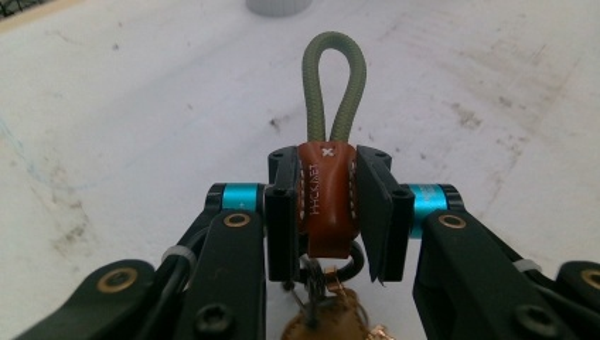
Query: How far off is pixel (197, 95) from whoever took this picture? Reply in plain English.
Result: Pixel (197, 95) sits 20.6 cm from the camera.
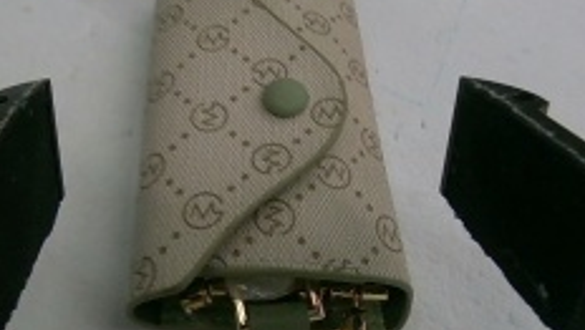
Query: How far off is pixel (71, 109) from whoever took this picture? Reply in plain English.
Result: Pixel (71, 109) sits 14.6 cm from the camera.
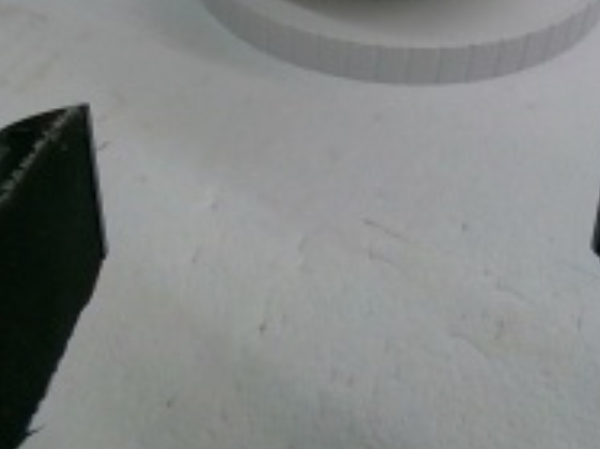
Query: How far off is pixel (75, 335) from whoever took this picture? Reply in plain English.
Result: Pixel (75, 335) sits 16.6 cm from the camera.
